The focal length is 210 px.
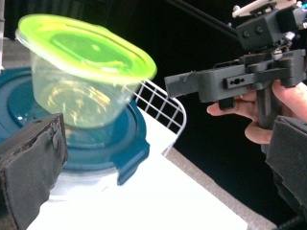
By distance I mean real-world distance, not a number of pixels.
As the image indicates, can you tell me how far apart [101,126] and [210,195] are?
19.23 inches

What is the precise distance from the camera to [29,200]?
6.7 centimetres

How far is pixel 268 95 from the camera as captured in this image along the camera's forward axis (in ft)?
0.75

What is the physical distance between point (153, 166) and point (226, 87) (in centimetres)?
44.3

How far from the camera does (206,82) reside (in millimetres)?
162

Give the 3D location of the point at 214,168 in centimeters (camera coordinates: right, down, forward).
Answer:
(38.6, 33.8, 132.9)

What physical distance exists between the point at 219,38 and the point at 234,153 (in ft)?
2.13

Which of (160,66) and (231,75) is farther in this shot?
(160,66)

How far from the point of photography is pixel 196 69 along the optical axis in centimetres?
120.1

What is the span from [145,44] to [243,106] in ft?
3.75

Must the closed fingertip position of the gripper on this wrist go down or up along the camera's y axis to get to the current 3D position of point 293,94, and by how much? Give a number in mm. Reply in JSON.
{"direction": "up", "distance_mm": 28}

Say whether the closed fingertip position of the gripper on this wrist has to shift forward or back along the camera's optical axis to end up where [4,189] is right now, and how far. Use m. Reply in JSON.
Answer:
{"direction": "back", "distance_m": 0.058}

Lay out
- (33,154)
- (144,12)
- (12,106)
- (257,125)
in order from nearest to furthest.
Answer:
(33,154) < (12,106) < (257,125) < (144,12)

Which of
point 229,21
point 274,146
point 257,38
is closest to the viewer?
point 274,146

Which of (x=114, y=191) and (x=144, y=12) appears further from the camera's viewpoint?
(x=144, y=12)

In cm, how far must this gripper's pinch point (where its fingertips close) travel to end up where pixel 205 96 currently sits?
6.6

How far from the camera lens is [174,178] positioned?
0.56 meters

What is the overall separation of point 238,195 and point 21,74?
4.633 ft

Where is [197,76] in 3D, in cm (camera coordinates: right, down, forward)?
(3.5, -3.0, 16.6)

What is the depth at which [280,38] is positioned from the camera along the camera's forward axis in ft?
0.68

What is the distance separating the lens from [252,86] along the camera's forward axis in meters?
0.17

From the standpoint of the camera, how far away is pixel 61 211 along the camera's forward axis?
14.09 inches

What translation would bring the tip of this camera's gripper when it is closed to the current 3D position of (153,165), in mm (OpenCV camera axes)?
(-5, 131, 460)

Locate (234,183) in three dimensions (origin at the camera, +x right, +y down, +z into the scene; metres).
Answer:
(0.502, 0.426, 1.299)

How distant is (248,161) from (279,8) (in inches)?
45.13

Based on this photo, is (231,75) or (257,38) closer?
(231,75)

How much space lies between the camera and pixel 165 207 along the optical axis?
480 mm
